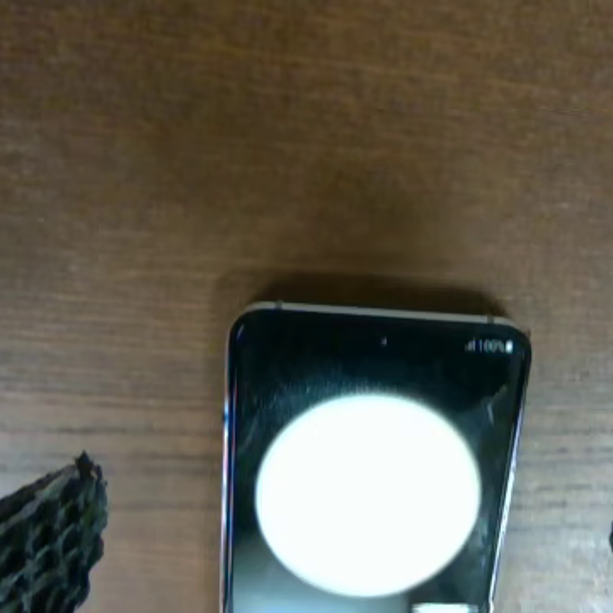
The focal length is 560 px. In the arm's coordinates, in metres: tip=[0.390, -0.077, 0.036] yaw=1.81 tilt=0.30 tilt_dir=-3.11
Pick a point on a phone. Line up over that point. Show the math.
Phone: pixel (373, 407)
Spot straight below the gripper: (358, 420)
Gap right in the picture ≈ 0.004 m
Gap up in the picture ≈ 0.003 m
Picture right, in the arm's axes = (cos(yaw), sin(yaw)) = (cos(1.81), sin(1.81)) = (-0.237, 0.972)
Picture up, in the arm's axes = (-sin(yaw), cos(yaw)) = (-0.972, -0.237)
Move = gap right × picture right + gap up × picture up = 0.004 × (-0.237, 0.972) + 0.003 × (-0.972, -0.237) = (-0.004, 0.003) m
Target = tip + move = (0.390, -0.077) + (-0.004, 0.003) = (0.386, -0.074) m
Length of the move = √((-0.004)² + 0.003²) = 0.005 m
Lined up before moving (within 0.02 m)? 0.005 < 0.02, so yes
